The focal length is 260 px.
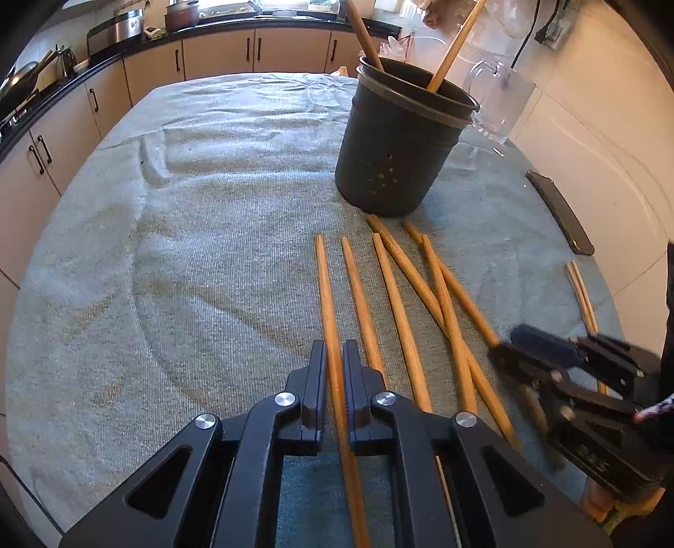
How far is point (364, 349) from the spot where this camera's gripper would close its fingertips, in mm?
16

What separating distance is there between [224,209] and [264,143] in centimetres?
9.3

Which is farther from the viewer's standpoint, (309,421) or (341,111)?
(341,111)

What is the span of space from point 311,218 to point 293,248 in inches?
1.12

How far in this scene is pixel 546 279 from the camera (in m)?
0.195

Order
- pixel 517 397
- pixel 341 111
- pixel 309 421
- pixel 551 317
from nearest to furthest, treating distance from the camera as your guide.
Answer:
pixel 309 421 → pixel 517 397 → pixel 551 317 → pixel 341 111

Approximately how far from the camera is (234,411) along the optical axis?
0.348 ft

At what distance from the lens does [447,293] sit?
152mm

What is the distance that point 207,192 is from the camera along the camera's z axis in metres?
0.170

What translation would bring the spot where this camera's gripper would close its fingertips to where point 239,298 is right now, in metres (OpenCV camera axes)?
(-0.052, -0.025, 0.005)

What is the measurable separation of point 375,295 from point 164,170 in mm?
205

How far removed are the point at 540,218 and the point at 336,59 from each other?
1.273 m

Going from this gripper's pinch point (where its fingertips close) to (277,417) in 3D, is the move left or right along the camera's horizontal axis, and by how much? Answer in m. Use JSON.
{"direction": "left", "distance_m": 0.017}

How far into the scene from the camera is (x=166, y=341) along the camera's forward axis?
0.114 meters

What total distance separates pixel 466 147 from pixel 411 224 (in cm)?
22.3

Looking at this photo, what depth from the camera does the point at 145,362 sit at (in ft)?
0.347

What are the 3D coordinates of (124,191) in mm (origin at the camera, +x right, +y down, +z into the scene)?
(-182, -77, 158)

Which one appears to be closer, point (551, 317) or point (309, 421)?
point (309, 421)

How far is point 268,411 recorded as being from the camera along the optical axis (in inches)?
2.76

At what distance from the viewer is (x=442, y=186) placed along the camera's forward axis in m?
0.228

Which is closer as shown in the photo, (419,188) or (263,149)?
(419,188)

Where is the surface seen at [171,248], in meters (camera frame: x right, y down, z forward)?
(-0.105, -0.020, 0.142)

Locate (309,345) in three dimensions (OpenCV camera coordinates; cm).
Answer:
(-1.3, 3.3, 13.0)

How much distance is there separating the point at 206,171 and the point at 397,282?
0.173 meters

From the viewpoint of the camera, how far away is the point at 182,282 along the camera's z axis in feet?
0.435

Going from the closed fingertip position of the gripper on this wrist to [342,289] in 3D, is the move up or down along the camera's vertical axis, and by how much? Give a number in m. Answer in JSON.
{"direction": "up", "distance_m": 0.030}

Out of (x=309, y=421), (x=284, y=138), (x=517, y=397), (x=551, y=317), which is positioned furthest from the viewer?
(x=284, y=138)
